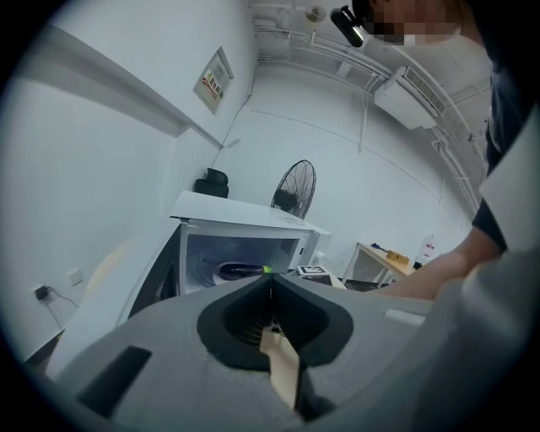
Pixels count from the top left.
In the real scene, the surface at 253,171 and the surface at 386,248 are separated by 2.54m, point to point.
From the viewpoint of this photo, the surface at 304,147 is 1.55m away.
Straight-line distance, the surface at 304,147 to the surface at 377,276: 2.56m.
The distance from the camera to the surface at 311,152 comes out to 1.56m.
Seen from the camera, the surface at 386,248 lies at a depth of 1.75m.
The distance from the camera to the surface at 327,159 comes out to 1.56m.
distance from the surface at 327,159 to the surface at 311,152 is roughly 0.24m
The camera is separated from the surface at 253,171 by 1.61m.
